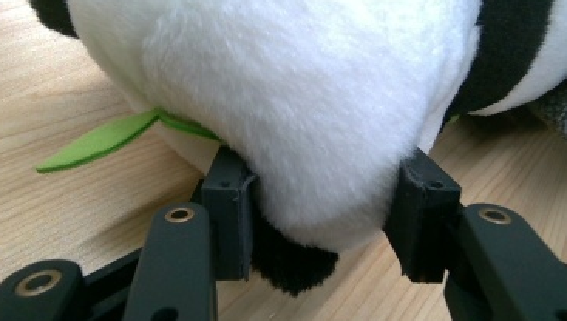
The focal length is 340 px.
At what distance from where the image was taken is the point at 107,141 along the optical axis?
0.091 meters

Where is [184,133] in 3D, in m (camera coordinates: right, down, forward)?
(-0.030, -0.008, 0.100)

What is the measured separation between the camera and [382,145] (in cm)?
8.0

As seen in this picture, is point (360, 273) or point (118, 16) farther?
point (360, 273)

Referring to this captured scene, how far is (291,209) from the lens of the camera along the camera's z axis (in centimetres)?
8.3

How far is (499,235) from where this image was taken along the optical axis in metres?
0.063

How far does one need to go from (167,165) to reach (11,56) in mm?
87

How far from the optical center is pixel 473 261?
0.206ft

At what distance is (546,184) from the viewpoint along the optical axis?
0.202m

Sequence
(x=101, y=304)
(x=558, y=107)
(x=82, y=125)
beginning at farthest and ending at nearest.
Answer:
(x=558, y=107) > (x=82, y=125) > (x=101, y=304)

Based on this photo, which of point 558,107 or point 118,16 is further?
point 558,107

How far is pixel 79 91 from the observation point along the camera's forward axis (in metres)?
0.147

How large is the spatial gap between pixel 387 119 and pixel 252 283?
0.082 meters

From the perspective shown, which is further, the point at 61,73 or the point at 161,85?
the point at 61,73

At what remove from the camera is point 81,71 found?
0.153m

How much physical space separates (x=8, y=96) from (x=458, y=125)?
0.234 meters

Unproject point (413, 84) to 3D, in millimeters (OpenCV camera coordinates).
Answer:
(35, -21, 91)

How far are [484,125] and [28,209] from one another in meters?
0.244

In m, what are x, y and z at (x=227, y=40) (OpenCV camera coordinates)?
(-0.013, -0.028, 0.079)

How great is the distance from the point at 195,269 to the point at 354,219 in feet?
0.145

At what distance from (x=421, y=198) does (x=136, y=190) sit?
106 millimetres

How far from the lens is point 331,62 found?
73 mm

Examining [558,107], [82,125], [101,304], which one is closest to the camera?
[101,304]
